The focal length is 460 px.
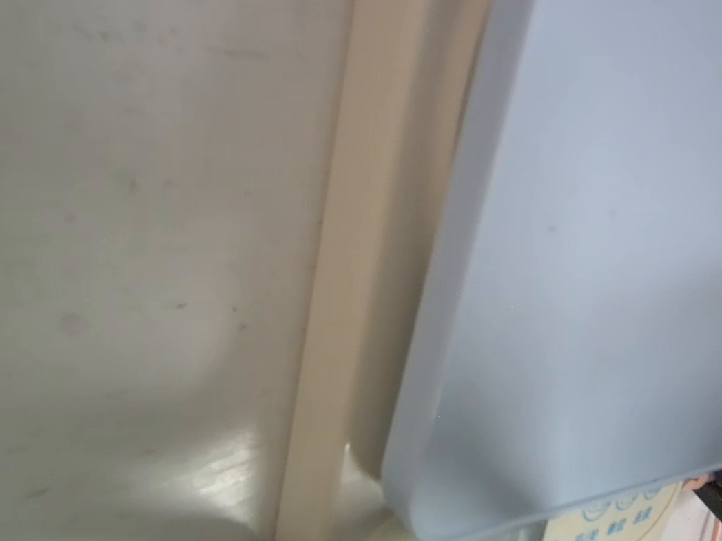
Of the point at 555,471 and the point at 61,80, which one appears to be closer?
the point at 61,80

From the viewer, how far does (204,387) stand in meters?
0.079

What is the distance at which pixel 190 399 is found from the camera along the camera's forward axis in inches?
3.08

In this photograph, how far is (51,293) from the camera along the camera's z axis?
0.217 ft

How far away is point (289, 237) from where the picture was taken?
0.257ft

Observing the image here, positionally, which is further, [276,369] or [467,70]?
[276,369]

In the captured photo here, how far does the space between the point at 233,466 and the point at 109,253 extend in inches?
1.60

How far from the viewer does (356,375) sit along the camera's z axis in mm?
72

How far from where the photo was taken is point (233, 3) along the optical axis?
0.219 feet

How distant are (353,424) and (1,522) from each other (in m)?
0.052

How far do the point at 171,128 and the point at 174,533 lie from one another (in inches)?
2.52

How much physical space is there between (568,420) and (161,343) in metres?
0.070

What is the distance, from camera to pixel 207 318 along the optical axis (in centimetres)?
7.6

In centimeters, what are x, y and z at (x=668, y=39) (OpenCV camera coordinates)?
(4.3, -3.0, 6.3)

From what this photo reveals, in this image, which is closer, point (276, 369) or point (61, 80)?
point (61, 80)

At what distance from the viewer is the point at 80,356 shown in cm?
7.0

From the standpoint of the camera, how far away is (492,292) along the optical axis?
6.5 cm

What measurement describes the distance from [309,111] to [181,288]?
0.104ft

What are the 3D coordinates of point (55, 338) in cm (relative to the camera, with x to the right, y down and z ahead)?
(-4.1, 0.9, 6.8)

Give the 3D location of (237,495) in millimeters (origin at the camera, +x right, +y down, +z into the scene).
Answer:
(-23, 40, 87)

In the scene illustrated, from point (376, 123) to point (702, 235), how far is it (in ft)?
0.201
